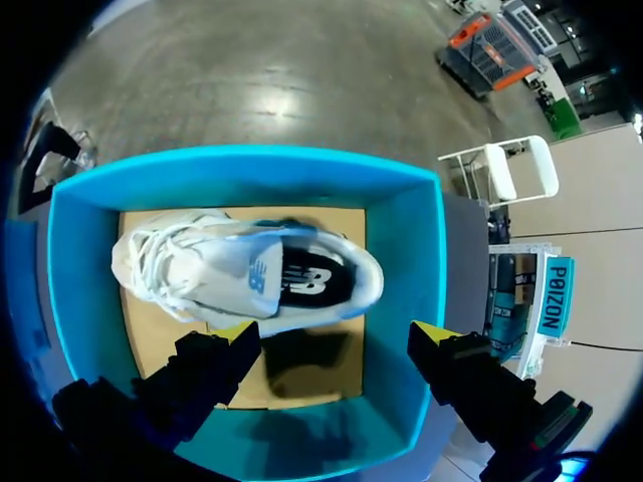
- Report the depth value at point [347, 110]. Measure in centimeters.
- 114.4 centimeters from the camera.
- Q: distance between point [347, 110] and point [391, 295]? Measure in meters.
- I get 1.303 meters.
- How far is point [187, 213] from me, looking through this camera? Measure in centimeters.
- Estimated at 20.8 centimeters.
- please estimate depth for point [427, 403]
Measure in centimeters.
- Looks like 15.1 centimeters.
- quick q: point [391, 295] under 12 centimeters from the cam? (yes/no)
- No
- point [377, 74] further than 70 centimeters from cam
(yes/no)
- Yes
